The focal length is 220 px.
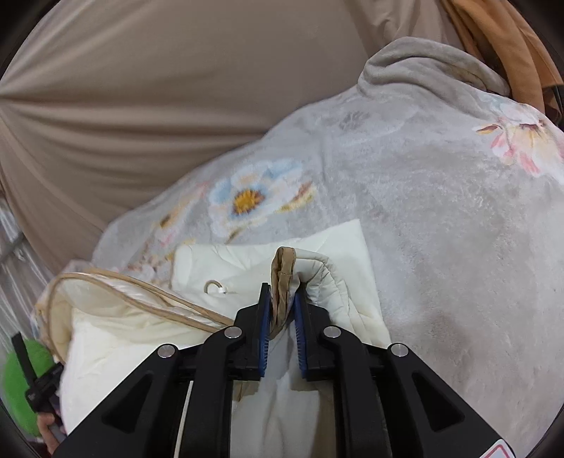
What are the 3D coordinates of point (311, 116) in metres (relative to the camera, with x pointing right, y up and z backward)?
(0.059, 0.260, -0.418)

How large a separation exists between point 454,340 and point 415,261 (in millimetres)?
68

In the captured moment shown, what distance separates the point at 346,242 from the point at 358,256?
0.018m

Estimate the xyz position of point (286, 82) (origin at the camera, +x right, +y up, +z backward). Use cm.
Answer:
(0.5, 35.4, -41.1)

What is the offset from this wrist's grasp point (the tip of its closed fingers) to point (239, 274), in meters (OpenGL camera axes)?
(-0.041, 0.002, -0.064)

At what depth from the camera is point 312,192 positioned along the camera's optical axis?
265 millimetres

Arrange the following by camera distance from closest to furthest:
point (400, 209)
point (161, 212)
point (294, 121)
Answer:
point (400, 209) → point (294, 121) → point (161, 212)

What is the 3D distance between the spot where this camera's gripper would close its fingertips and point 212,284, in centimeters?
9.6

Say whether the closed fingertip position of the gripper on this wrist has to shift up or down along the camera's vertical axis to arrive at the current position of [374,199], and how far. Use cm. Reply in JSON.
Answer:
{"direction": "up", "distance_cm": 7.4}

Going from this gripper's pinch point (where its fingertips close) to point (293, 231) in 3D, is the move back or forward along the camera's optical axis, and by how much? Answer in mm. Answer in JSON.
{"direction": "forward", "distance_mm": 110}

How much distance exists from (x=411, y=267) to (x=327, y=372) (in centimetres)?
10.9

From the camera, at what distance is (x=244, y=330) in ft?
0.269

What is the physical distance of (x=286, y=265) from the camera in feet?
0.364

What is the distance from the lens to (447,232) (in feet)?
0.451

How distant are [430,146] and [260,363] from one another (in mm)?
295

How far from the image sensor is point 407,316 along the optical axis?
11.6cm

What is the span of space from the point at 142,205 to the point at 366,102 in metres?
0.655

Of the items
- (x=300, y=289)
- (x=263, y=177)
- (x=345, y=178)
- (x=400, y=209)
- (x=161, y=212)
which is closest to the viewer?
(x=300, y=289)

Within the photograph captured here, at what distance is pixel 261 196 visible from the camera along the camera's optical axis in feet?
1.038

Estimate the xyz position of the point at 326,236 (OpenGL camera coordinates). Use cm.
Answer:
(3.7, 0.0, -18.4)

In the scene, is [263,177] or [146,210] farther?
[146,210]

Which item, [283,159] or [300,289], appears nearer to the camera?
[300,289]

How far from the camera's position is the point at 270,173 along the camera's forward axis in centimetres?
33.8

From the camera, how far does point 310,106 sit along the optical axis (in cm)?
44.7

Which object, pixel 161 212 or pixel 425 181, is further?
pixel 161 212

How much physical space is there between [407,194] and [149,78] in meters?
0.533

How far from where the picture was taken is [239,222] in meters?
0.304
